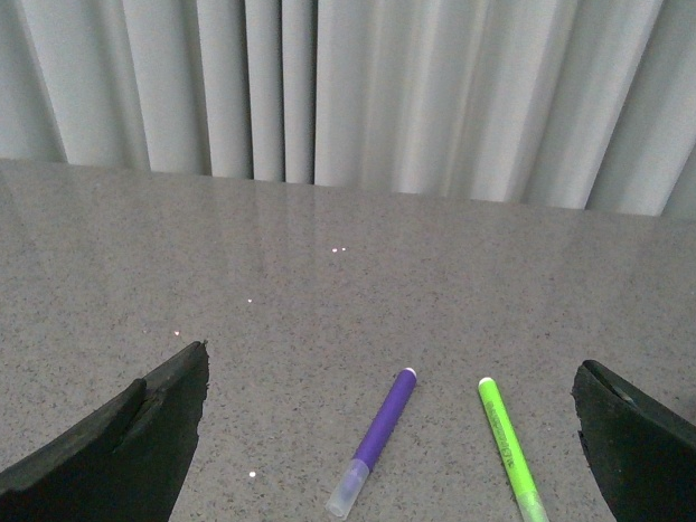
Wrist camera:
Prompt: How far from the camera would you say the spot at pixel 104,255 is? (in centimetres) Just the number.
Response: 52.3

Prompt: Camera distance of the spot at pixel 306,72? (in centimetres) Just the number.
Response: 60.9

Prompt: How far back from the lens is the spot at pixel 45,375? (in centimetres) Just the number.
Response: 36.8

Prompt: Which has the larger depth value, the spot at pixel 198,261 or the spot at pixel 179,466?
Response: spot at pixel 198,261

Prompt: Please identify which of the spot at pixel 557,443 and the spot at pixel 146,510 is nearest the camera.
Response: spot at pixel 146,510

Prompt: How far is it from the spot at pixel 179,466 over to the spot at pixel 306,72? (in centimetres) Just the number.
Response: 60.1

